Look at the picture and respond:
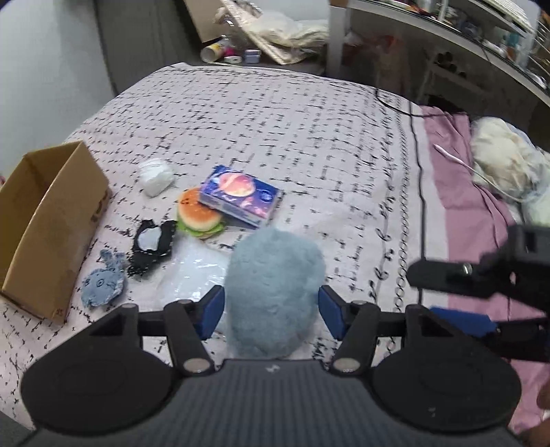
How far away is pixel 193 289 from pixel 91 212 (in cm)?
18.1

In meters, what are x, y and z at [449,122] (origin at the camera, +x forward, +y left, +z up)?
(0.421, -0.385, 0.233)

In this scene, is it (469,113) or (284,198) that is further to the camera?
(469,113)

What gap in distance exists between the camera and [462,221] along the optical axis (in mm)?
278

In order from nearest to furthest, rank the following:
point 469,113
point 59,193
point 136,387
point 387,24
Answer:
point 136,387
point 59,193
point 387,24
point 469,113

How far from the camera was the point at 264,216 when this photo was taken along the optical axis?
0.239 m

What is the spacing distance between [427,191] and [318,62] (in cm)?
63.7

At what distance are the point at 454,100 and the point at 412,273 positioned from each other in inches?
41.97

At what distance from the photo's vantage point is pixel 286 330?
0.455ft

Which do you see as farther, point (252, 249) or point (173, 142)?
point (173, 142)

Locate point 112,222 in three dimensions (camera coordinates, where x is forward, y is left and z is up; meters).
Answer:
(0.275, 0.200, 0.008)

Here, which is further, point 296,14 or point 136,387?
point 296,14

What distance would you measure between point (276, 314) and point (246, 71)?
58.5 cm

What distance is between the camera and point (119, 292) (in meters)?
0.205

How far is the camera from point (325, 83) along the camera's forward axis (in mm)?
476

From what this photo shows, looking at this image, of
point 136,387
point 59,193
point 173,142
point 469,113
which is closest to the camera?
point 136,387

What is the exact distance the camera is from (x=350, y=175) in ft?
1.022

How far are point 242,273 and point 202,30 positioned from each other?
86.6 centimetres

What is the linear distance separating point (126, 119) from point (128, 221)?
0.288m

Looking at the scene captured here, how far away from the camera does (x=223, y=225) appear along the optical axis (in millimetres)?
257

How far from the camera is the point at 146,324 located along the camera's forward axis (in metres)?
0.084

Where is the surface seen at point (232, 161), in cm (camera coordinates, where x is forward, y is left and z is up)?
(32.9, 5.3, 9.0)

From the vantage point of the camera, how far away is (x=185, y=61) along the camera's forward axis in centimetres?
67.8
